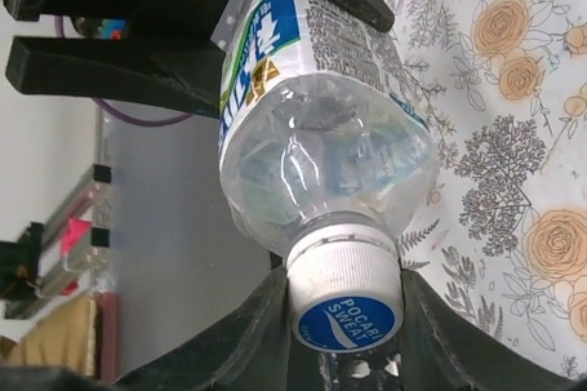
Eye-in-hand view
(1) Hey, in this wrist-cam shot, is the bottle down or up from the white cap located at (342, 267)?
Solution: up
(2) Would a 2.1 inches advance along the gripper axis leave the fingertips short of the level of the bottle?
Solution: no
